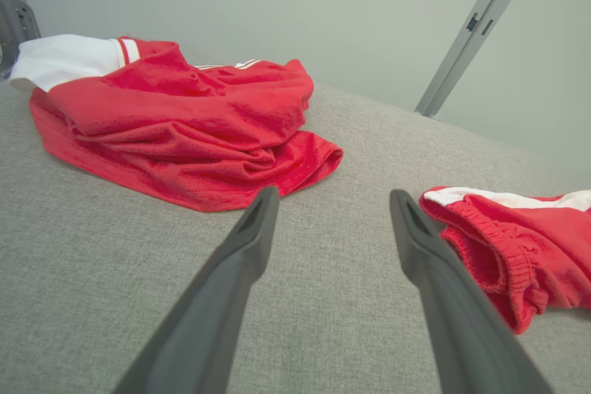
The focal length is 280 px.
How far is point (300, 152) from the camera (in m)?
0.242
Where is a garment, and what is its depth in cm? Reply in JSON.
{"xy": [179, 129], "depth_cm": 18.0}
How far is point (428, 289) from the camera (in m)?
0.078
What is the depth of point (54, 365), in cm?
12.2
